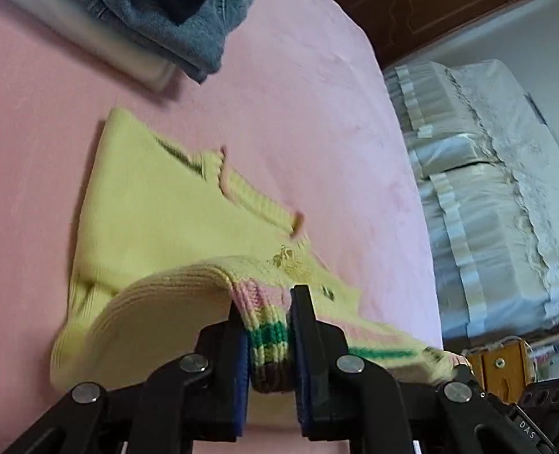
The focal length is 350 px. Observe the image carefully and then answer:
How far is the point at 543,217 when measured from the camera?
1.193 metres

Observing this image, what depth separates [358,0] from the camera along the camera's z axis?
7.634ft

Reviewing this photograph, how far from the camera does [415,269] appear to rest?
0.701 m

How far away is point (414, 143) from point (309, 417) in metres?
1.685

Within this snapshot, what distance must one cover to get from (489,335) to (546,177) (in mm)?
773

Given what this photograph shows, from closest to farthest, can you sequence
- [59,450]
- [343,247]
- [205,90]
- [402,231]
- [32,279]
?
1. [59,450]
2. [32,279]
3. [205,90]
4. [343,247]
5. [402,231]

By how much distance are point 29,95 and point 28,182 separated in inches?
2.81

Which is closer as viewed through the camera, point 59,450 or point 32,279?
point 59,450

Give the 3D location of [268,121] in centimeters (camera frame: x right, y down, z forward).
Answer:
(-1.4, -13.7, 44.1)

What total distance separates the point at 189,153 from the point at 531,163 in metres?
1.662

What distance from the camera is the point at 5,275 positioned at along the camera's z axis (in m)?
0.153

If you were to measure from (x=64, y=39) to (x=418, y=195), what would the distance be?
91.0cm

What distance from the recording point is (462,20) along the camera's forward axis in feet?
7.738

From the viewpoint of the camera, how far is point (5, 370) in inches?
5.30

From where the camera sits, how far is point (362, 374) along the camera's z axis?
3.01 inches

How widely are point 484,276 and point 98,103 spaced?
1.338m

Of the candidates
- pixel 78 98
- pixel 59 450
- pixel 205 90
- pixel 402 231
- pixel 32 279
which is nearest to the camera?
pixel 59 450

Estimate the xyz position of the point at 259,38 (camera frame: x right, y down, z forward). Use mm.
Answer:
(-31, -312, 523)

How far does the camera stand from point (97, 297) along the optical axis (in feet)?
0.617

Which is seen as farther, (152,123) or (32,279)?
(152,123)

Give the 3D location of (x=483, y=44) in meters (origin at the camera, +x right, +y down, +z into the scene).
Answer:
(1.734, -1.501, 2.289)

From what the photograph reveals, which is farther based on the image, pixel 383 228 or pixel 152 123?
pixel 383 228

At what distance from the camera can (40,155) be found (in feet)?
0.630
